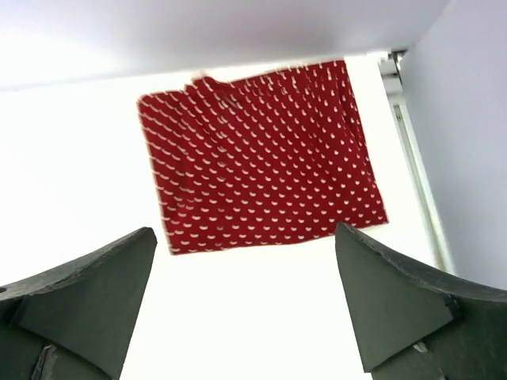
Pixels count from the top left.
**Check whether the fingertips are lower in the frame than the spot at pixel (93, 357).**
No.

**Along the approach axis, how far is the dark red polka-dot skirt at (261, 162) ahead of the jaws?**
About 16.4 centimetres along the axis.

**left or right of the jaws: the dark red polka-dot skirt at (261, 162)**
Right, no doubt.

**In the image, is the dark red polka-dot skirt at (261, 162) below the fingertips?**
No.

